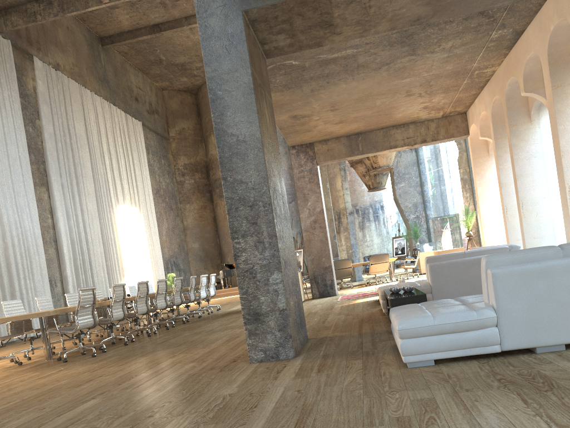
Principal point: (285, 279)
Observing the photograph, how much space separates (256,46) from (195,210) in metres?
22.7

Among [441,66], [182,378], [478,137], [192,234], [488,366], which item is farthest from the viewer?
[192,234]

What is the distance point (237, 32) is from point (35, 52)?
571 inches

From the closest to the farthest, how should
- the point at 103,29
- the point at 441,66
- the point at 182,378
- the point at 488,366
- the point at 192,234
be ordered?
the point at 488,366
the point at 182,378
the point at 441,66
the point at 103,29
the point at 192,234

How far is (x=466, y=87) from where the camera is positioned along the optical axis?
9676 mm

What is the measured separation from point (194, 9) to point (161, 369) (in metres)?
18.6

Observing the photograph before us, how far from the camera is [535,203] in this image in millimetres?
8724

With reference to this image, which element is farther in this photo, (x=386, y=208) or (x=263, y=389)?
(x=386, y=208)

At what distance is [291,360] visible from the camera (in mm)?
4514

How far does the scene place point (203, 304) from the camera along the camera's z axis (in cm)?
1912

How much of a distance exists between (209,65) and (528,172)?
6520mm

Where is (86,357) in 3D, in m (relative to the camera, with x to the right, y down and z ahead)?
(-2.92, 1.13, 7.19)

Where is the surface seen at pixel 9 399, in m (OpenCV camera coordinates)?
(-2.64, 1.15, 4.69)

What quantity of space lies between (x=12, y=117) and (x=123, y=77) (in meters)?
9.25

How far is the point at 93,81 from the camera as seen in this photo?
63.3ft

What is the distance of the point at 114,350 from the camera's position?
7584mm

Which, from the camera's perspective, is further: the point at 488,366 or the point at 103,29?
the point at 103,29

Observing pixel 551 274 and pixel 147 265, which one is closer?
pixel 551 274

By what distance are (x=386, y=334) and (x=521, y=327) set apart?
1.88 metres

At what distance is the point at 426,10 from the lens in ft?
16.6

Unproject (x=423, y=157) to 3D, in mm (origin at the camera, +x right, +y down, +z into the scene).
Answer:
(7575, -6690, 26681)

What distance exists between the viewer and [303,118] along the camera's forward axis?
10.1 meters

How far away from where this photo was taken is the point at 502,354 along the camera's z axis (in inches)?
138
